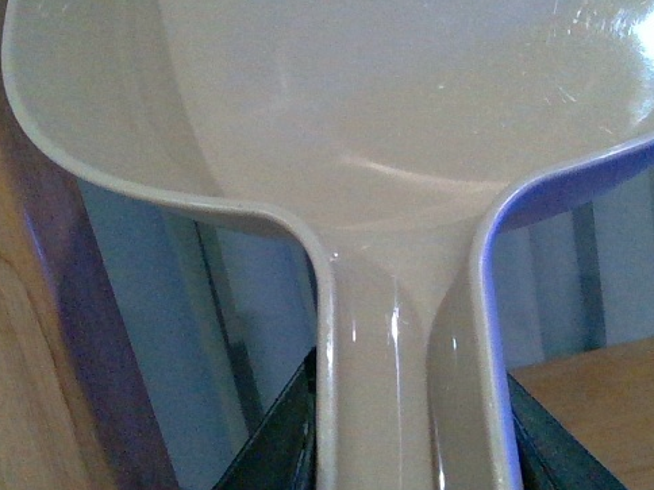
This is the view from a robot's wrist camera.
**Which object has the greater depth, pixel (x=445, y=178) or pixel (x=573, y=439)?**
pixel (x=445, y=178)

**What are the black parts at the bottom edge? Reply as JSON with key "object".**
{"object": "gripper fingers"}

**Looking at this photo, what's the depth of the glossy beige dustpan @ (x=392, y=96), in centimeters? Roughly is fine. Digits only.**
18

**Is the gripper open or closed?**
Closed on an object

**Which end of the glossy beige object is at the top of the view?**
Its wide, flared end is at the top.

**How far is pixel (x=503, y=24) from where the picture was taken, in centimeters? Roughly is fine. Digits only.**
17

